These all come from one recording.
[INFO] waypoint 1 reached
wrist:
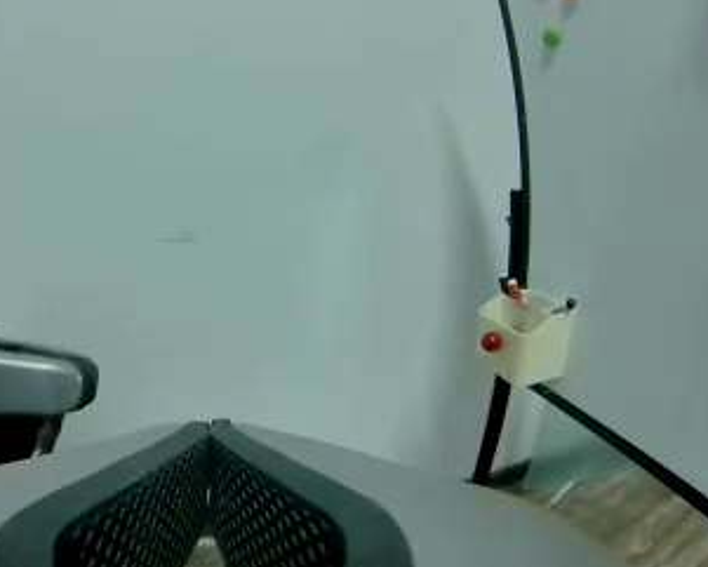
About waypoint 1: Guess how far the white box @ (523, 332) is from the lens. 562 millimeters
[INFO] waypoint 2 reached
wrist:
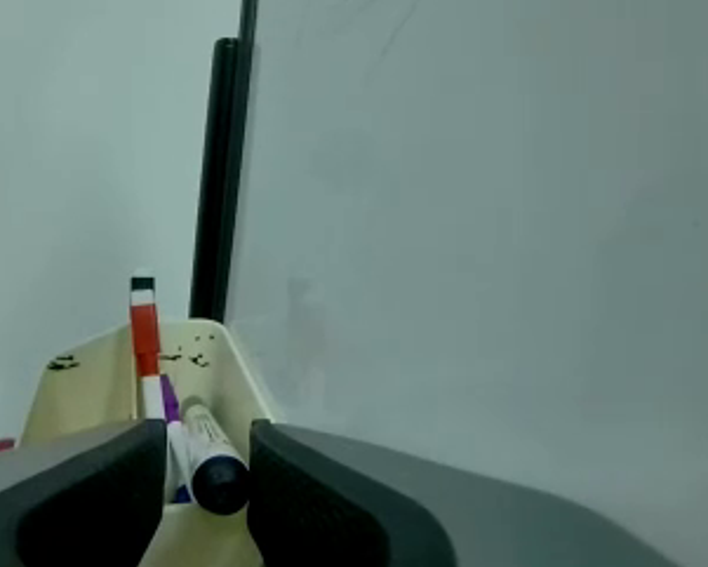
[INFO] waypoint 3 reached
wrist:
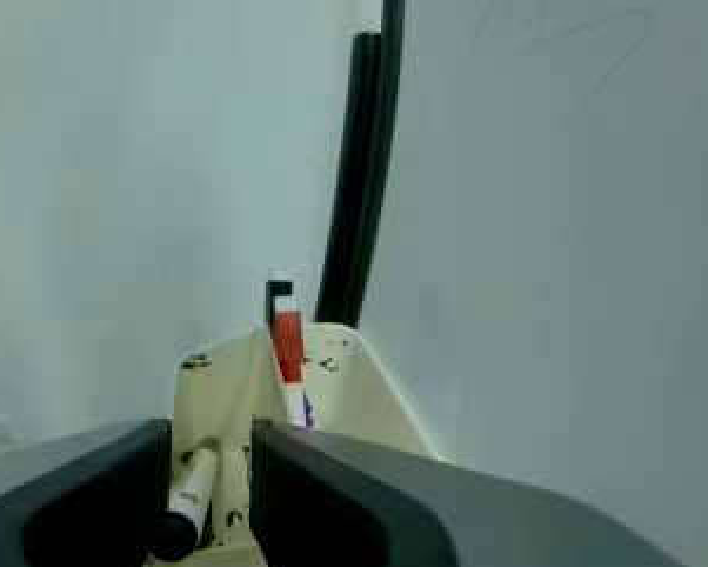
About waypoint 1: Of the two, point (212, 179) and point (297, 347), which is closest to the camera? point (212, 179)
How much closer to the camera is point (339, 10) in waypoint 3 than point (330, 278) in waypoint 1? 462 millimeters
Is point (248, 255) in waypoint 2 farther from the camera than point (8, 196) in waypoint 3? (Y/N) N
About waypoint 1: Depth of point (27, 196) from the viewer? 634 millimeters
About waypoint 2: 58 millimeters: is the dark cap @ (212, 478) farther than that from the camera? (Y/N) Y
